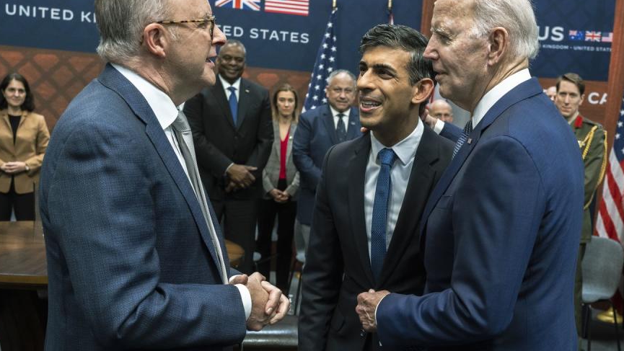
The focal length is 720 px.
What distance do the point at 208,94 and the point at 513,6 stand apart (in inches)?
149

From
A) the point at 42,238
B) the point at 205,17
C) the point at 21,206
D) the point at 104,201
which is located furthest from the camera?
the point at 21,206

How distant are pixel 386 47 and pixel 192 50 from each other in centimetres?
72

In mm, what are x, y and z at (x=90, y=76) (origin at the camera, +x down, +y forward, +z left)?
(-935, 6843, 2095)

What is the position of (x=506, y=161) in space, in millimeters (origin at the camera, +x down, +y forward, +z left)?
(-27, 1407, -380)

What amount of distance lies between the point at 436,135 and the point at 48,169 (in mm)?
1167

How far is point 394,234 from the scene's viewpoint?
6.51ft

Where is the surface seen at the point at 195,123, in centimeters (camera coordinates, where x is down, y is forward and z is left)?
(-37, 514, 83)

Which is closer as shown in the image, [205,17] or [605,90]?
[205,17]

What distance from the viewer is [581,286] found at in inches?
194

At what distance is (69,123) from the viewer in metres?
1.35

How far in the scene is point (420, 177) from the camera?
2046 mm

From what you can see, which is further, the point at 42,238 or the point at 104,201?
the point at 42,238

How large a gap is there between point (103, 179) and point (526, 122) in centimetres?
84

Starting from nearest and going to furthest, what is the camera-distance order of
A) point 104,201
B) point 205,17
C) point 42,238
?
1. point 104,201
2. point 205,17
3. point 42,238

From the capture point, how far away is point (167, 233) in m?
1.42

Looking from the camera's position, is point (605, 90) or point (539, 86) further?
point (605, 90)

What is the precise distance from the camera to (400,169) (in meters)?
2.11

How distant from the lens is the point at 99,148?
1.32 metres

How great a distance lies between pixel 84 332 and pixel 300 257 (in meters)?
4.08

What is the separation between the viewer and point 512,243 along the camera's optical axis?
140 centimetres

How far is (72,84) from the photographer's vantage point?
268 inches

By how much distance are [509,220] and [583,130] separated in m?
4.16
